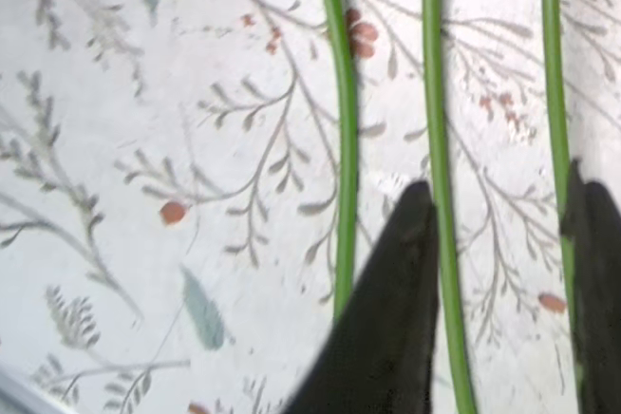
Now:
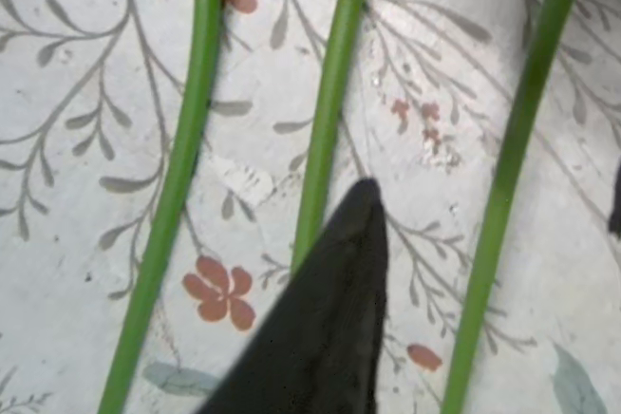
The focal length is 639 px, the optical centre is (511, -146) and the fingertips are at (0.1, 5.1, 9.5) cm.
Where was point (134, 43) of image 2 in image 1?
[301, 99]
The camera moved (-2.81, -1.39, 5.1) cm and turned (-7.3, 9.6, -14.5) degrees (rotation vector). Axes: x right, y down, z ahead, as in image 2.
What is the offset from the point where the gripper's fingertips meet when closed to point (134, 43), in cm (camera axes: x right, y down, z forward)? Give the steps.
In image 1: (301, 99)
Lens distortion: small, but non-square pixels can throw off triangulation
Depth: about 13.3 cm
Right of the camera: about -7.8 cm
Down from the camera: about 3.7 cm
Offset = (right, down, depth) - fingertips = (-7.8, 3.7, 13.3) - (0.1, 5.1, 9.5) = (-7.9, -1.4, 3.8) cm
If I closed now, would that point be between the fingertips? no
